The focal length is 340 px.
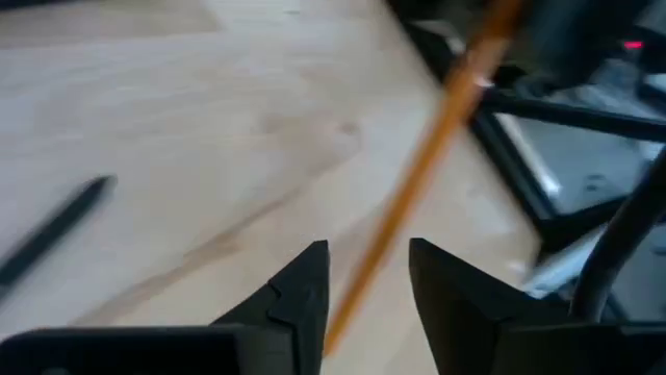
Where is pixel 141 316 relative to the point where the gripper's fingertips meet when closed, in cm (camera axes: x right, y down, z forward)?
(-10.4, 4.2, 5.2)

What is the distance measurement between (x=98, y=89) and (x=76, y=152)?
0.04 m

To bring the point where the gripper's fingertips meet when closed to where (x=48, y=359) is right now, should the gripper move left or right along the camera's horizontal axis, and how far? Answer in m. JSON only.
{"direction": "left", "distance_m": 0.041}

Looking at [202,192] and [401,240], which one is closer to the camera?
[202,192]

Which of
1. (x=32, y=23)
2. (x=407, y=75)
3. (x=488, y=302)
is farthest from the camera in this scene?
(x=407, y=75)

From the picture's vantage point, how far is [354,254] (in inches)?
10.10

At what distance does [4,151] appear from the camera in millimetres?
155

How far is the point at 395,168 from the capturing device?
32.9 cm

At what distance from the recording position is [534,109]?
410mm

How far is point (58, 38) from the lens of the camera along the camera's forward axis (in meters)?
0.19

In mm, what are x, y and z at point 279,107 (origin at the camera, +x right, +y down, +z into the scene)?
(-45, -66, 269)

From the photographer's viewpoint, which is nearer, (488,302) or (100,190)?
(488,302)

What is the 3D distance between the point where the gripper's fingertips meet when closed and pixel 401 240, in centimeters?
19.2

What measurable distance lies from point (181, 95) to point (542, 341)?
0.23 metres

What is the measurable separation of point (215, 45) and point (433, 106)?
0.27 m

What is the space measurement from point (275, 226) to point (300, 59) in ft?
0.54

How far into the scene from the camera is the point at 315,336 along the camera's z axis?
7.8cm

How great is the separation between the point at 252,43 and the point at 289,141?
0.09 metres

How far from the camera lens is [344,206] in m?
0.27

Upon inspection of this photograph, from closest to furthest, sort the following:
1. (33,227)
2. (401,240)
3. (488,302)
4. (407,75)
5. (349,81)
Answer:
(488,302)
(33,227)
(401,240)
(349,81)
(407,75)

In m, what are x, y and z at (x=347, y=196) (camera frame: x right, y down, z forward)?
(0.009, 0.004, 0.276)

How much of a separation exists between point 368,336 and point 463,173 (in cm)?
24.6

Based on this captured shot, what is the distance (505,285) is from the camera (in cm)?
7.1

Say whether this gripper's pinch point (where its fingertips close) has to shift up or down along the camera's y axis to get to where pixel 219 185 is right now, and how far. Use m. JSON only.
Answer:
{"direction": "up", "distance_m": 0.022}

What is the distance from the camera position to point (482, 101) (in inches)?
17.76

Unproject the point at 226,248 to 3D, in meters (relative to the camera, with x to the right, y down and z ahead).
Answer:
(-0.065, 0.034, 0.200)

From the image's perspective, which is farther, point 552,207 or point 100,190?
point 552,207
